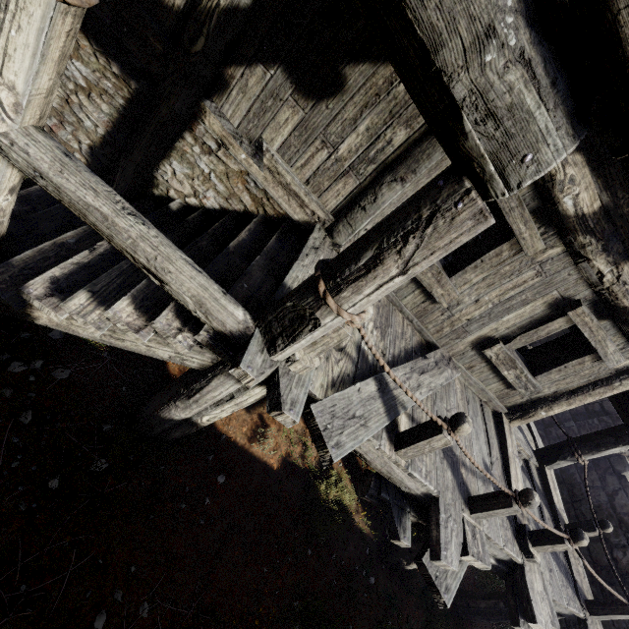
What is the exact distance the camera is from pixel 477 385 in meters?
5.49

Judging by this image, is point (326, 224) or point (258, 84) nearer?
point (258, 84)

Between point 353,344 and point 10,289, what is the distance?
10.4ft

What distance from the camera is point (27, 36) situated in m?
1.54

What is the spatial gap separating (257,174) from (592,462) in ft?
44.2

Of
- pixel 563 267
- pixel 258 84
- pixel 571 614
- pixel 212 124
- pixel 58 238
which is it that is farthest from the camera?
pixel 571 614

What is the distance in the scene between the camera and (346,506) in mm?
5516

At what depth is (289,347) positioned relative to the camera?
2424 mm

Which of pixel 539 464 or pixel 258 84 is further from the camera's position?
pixel 539 464

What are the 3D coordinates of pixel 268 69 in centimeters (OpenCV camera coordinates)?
(-48, -255, 327)

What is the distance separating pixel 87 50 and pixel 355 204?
3.39 m

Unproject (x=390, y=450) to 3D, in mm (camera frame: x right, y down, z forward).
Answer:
(766, 1369, 3164)

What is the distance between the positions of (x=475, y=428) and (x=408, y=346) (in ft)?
6.12

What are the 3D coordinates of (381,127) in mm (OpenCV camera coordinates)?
(732, -2037, 3422)

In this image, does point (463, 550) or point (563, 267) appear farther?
point (563, 267)

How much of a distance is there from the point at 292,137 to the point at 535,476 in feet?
25.2

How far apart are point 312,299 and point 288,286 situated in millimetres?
956

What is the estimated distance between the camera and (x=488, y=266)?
417 cm

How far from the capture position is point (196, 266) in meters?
2.39

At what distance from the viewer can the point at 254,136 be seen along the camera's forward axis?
3.68 m

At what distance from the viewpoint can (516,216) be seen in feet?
12.2

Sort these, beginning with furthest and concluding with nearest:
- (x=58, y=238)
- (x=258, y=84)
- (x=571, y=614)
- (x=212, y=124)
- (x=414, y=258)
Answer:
(x=571, y=614) → (x=212, y=124) → (x=258, y=84) → (x=58, y=238) → (x=414, y=258)

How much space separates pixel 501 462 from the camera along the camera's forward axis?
5.17m
